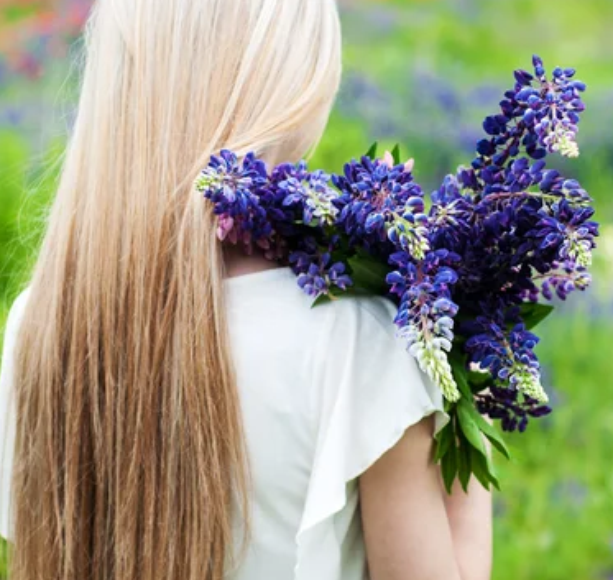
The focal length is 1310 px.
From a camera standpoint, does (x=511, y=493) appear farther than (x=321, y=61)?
Yes

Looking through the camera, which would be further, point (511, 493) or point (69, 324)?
point (511, 493)

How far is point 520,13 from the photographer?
1144 cm

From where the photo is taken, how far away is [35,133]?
6.12 metres

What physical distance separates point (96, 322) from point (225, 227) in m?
0.24

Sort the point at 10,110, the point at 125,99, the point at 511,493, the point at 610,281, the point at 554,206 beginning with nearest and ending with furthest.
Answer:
the point at 554,206
the point at 125,99
the point at 511,493
the point at 610,281
the point at 10,110

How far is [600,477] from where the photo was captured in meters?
4.12

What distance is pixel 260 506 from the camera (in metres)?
1.57

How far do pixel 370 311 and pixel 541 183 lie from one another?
246mm

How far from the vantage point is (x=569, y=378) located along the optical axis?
15.0ft

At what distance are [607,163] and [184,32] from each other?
5.74 m

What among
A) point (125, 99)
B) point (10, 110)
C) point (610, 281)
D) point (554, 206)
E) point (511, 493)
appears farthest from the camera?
point (10, 110)

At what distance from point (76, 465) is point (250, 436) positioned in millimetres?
246

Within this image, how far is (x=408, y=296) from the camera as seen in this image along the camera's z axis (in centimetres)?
134

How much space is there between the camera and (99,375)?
1594 mm

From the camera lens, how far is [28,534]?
1.71 m

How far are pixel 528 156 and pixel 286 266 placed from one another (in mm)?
301

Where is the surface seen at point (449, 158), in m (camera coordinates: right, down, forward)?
(0.73, -0.67, 6.70)

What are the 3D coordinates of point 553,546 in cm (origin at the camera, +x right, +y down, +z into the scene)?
(72, 75, 383)

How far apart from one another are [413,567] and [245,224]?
0.44 meters

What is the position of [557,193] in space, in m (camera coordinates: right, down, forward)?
(0.26, -0.10, 1.38)

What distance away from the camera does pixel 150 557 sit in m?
1.59

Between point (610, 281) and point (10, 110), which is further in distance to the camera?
point (10, 110)
